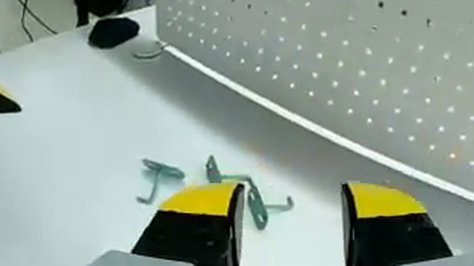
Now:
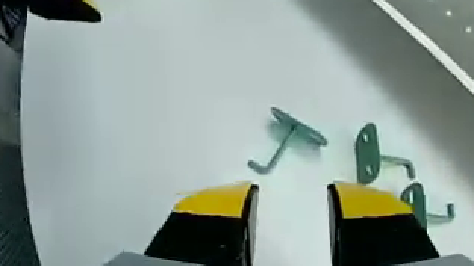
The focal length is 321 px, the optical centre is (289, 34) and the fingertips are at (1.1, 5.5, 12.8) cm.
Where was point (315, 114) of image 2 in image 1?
[173, 157]
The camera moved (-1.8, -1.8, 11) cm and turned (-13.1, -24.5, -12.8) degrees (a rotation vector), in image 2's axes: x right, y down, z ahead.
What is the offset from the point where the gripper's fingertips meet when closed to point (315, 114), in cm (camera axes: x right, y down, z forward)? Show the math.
In image 1: (173, 157)
Lens distortion: too large to triangulate
Estimated depth ~ 23.4 cm
Right of the camera ~ 2.0 cm
Down from the camera ~ 6.0 cm
Offset = (right, down, depth) - fingertips = (2.0, 6.0, 23.4) - (1.1, 5.5, 12.8) = (0.9, 0.5, 10.6) cm
Would the fingertips close on that exact spot? no
